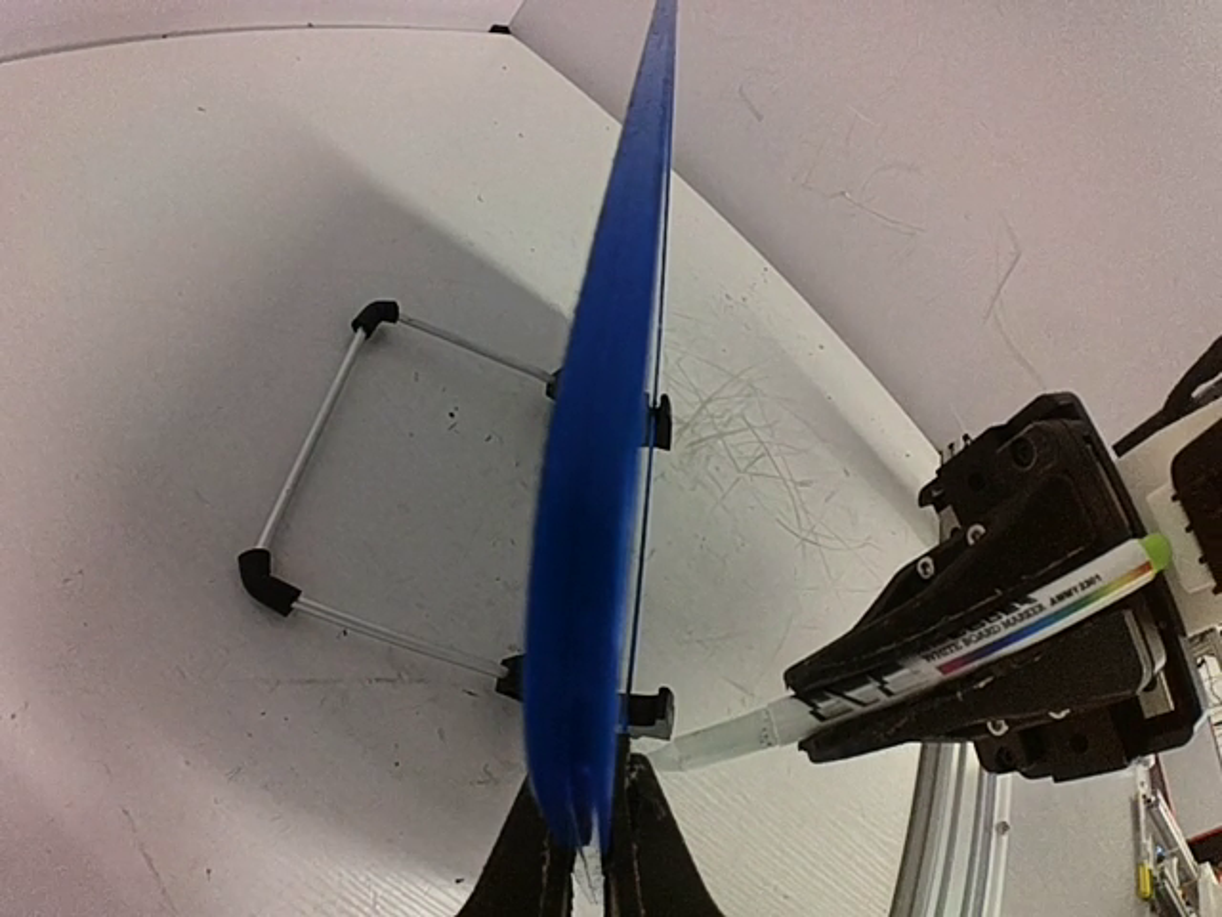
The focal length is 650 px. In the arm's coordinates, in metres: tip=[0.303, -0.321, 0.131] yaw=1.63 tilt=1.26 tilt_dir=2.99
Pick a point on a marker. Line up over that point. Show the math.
Marker: at (1079, 593)
Where the gripper would land: (375, 841)
Offset right in the picture ≈ 0.085 m
Offset up in the picture ≈ 0.026 m
Picture right, in the arm's axes = (cos(yaw), sin(yaw)) = (cos(1.63), sin(1.63)) = (-0.059, 0.998)
Picture up, in the arm's axes = (-sin(yaw), cos(yaw)) = (-0.998, -0.059)
Move = offset right × picture right + offset up × picture up = 0.085 × (-0.059, 0.998) + 0.026 × (-0.998, -0.059) = (-0.031, 0.083) m
Target = tip + move = (0.303, -0.321) + (-0.031, 0.083) = (0.272, -0.238) m
Distance to move = √((-0.031)² + 0.083²) = 0.089 m
Already lined up (within 0.02 m)? 0.089 ≥ 0.02, so no
